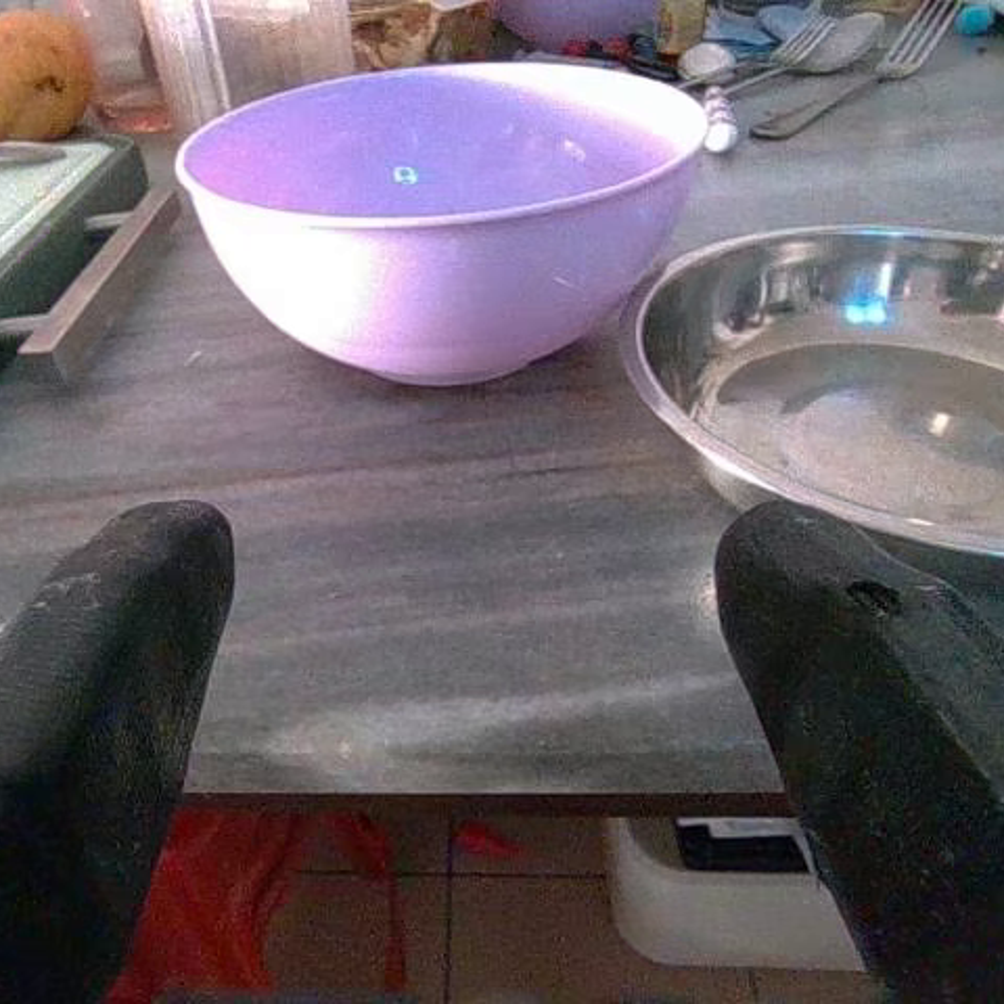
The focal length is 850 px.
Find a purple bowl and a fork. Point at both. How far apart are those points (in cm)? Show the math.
Purple bowl: pixel (434, 224), depth ≈ 17.0 cm
Fork: pixel (913, 57), depth ≈ 46.8 cm
Offset across the image ≈ 33.1 cm
Depth offset = 46.8 - 17.0 = 29.8 cm
Total distance = √(offset across the image² + depth offset²) = √(33.1² + 29.8²) = 44.5 cm
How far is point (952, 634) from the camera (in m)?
0.069
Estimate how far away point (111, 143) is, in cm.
39.2
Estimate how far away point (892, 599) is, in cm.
7.4
